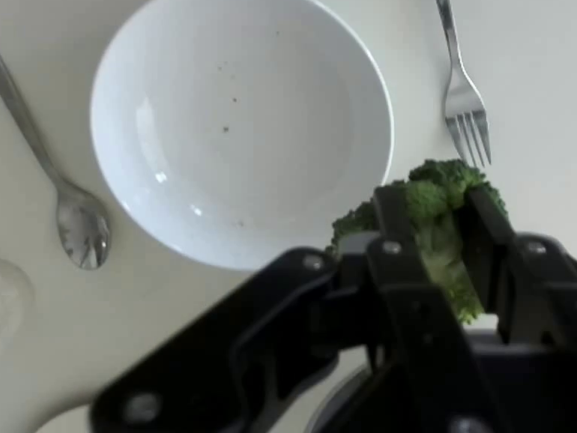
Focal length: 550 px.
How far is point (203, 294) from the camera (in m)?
0.423
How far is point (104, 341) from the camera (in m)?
0.438
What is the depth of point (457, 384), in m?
0.077
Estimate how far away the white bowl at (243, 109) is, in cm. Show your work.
Actual size ~ 17.8 cm
Edges: (140, 225), (335, 15)
Apparent size = sqrt((335 - 140)**2 + (225 - 15)**2) = 287 px
Distance from the camera = focal length * actual size / apparent size = 550 * 17.8 / 287 = 34.1 cm
